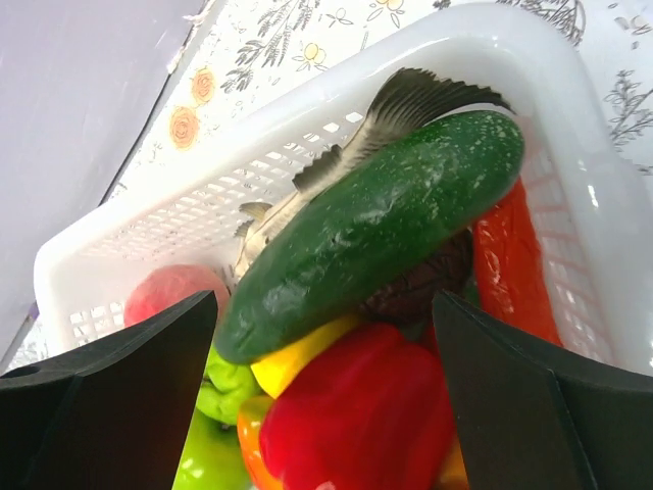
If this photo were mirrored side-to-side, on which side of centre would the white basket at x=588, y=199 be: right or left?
left
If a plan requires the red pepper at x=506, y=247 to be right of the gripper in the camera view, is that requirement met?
yes
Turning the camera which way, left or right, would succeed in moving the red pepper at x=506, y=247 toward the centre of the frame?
right
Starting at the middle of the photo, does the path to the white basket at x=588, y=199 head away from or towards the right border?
towards
